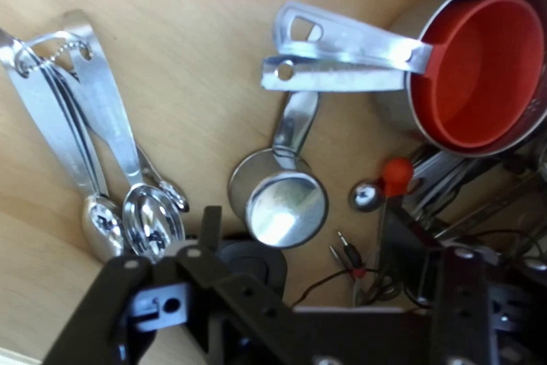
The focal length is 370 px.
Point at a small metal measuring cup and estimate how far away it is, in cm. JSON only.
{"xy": [276, 191], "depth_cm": 19.7}
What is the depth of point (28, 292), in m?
0.17
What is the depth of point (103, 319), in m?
0.09
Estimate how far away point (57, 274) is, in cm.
18.8
